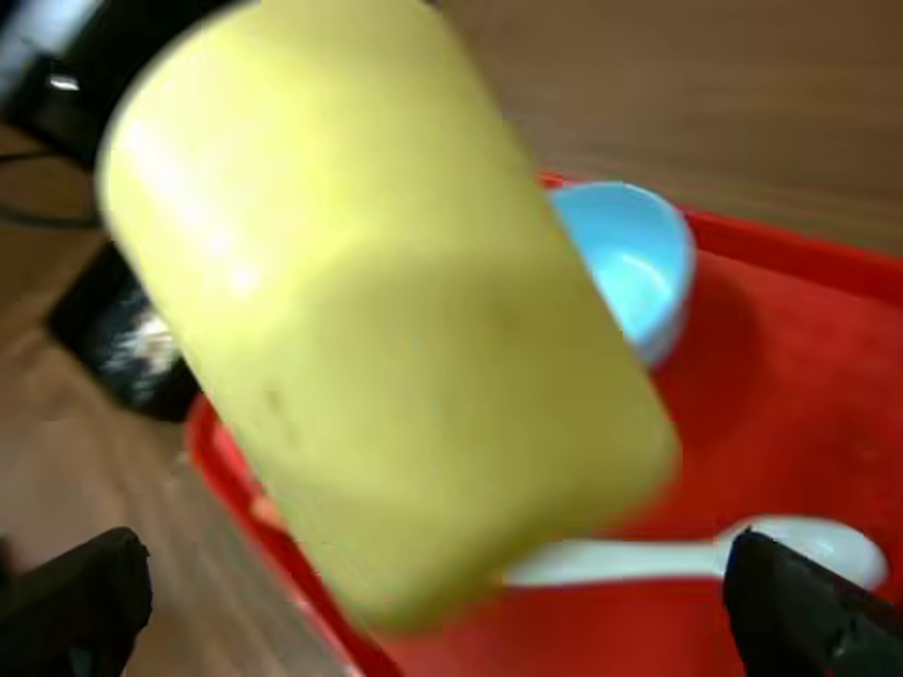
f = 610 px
Is 120 mm more than the distance from the fingertips to the light blue bowl seen at 631,264?
A) Yes
B) No
-> B
